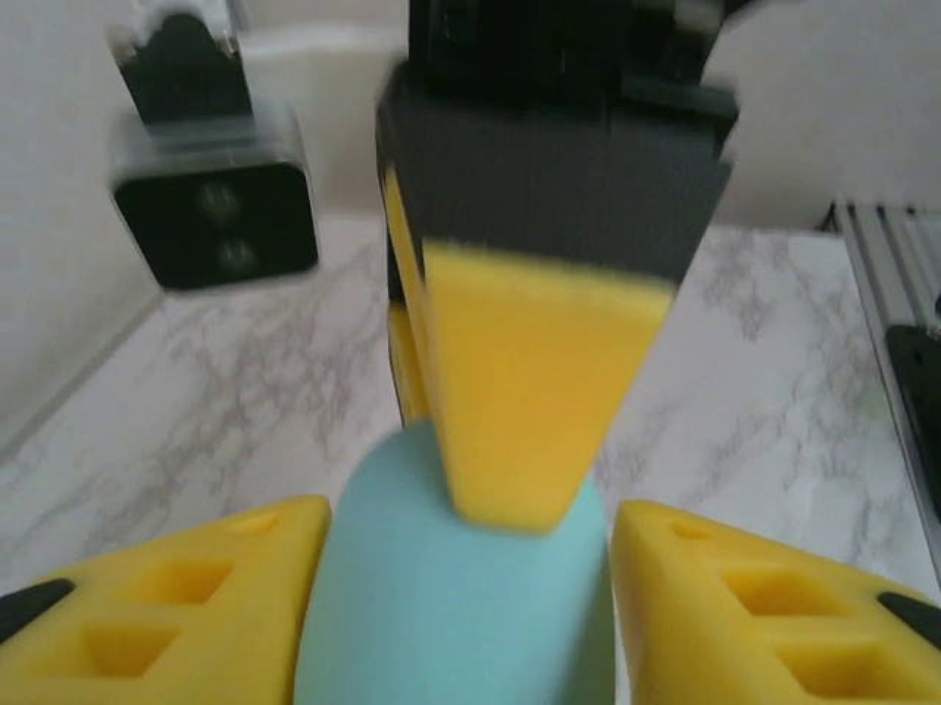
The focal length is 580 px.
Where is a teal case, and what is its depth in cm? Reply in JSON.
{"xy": [435, 608], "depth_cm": 6.9}
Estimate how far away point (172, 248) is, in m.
0.134
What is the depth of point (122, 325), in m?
0.616
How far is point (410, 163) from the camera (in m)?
0.088
